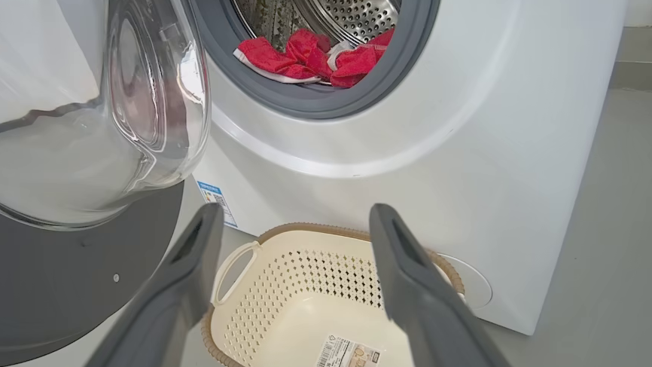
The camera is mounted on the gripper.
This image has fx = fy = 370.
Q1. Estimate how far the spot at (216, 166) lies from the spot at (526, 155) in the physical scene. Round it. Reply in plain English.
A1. Straight line: 46 centimeters.

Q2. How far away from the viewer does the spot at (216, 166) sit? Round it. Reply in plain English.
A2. Maybe 62 centimeters.

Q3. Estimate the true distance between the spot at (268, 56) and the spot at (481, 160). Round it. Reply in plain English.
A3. My estimate is 29 centimeters.

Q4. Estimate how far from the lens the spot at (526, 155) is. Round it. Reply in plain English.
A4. Somewhere near 34 centimeters.

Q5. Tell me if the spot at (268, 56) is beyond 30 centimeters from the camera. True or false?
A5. true

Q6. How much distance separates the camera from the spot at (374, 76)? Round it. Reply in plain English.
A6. 38 centimeters or so.

